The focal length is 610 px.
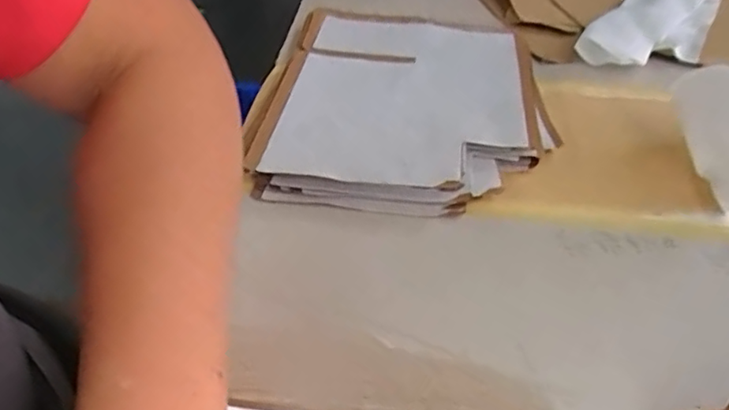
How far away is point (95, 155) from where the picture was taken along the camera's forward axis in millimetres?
267

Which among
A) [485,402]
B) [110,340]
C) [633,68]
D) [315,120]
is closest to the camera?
[110,340]

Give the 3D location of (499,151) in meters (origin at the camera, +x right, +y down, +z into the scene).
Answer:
(0.094, -0.037, 0.426)

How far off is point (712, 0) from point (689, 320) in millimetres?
400

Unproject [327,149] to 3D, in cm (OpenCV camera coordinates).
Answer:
(-2.5, -3.7, 40.6)

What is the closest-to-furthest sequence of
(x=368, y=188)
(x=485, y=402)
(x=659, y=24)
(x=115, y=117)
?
(x=115, y=117), (x=485, y=402), (x=368, y=188), (x=659, y=24)

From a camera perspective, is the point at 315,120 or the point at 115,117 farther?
the point at 315,120

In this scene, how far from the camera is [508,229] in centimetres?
39.0

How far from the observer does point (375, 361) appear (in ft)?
1.026

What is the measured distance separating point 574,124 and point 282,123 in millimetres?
236

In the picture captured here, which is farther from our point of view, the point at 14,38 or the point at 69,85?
the point at 69,85

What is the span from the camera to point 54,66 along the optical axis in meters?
0.264

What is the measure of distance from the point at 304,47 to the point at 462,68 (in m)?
0.136

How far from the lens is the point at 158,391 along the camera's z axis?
222mm

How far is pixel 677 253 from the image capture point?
1.227 ft

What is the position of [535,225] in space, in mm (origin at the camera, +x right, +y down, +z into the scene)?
(109, 13, 389)

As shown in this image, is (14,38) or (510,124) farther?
(510,124)

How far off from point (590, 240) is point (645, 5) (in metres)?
0.380

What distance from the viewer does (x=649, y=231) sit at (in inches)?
15.37

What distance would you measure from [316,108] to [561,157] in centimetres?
18.2

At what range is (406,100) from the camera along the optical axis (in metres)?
0.453

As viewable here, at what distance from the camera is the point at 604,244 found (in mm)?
377

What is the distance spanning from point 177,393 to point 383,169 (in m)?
0.207
